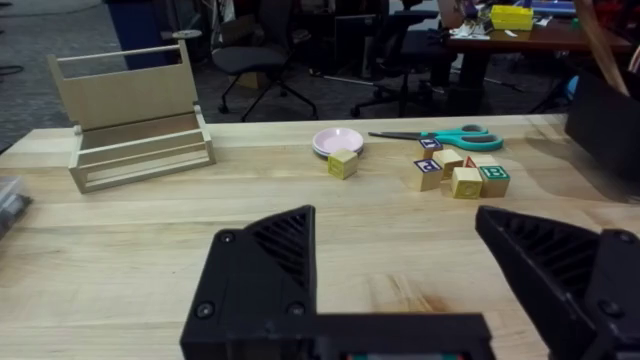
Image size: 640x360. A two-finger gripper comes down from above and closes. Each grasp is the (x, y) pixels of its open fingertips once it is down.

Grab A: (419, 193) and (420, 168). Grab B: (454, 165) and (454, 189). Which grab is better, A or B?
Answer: A

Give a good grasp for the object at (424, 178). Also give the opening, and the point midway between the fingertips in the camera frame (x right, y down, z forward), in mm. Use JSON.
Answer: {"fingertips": [[409, 167], [444, 193]], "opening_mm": 72, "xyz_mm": [150, -6, 500]}

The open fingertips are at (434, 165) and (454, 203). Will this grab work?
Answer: No

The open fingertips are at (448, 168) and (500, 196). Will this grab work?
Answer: No

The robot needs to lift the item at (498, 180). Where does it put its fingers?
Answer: [[462, 164], [487, 202]]

